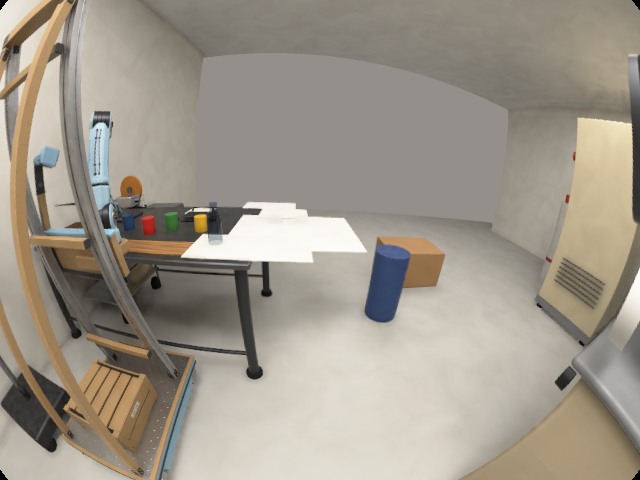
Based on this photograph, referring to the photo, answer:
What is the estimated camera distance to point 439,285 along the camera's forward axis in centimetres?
227.8

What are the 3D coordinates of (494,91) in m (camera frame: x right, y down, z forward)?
(3.374, -2.872, 3.069)

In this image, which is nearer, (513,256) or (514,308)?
(514,308)

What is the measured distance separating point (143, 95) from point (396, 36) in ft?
10.536

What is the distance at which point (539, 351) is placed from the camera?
1.215 metres

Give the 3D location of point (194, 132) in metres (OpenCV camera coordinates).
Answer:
(-2.113, -1.810, 3.331)

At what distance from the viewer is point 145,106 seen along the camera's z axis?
6.068ft

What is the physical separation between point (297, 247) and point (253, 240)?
223 millimetres

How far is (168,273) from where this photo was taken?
2.094m

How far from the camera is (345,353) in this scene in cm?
141.1

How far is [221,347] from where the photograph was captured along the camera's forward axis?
4.415 ft

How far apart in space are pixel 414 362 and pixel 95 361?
182.6cm

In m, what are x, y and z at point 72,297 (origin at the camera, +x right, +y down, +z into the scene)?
(-1.088, 0.253, 0.611)

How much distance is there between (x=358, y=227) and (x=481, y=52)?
3441 mm

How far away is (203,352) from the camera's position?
4.182 feet

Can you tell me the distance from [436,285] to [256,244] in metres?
2.002

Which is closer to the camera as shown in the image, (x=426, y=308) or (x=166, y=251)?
(x=166, y=251)

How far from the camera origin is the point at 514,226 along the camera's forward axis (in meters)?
3.936

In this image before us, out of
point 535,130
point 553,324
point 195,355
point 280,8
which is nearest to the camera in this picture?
point 195,355

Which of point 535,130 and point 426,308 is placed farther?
point 535,130

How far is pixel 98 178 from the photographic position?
581 millimetres

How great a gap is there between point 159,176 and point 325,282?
95.75 inches

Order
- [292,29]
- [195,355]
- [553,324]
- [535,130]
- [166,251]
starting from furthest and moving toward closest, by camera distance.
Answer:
1. [535,130]
2. [292,29]
3. [553,324]
4. [195,355]
5. [166,251]
